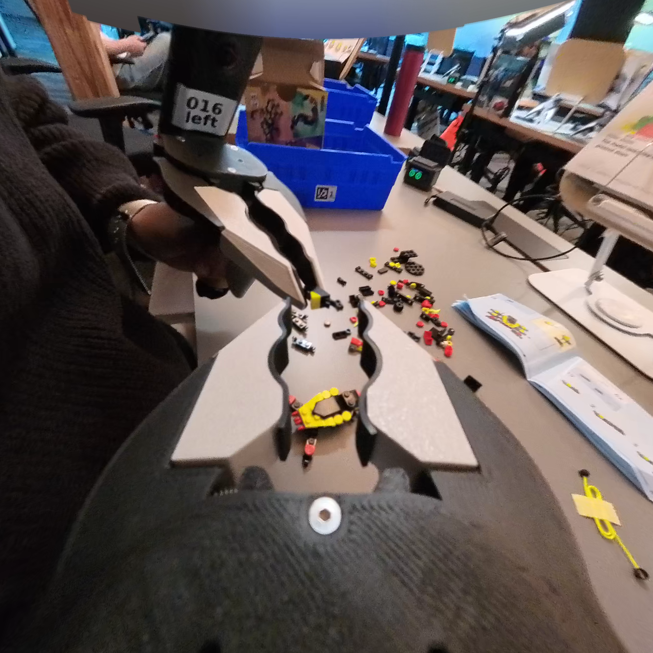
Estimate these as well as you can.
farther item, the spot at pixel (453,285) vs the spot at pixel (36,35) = the spot at pixel (36,35)
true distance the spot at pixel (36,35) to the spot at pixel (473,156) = 207.6 in
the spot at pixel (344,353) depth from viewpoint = 12.0 in
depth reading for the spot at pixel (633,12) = 49.2 in
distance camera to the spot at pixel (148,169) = 36.3 in
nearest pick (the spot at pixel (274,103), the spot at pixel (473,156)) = the spot at pixel (274,103)
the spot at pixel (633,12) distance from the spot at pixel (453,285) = 78.8 in
